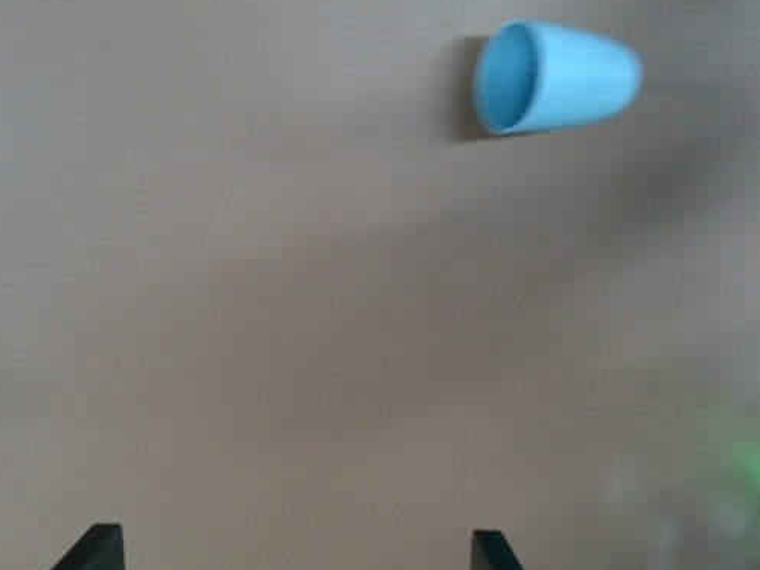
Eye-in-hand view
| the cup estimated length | 140 millimeters. |
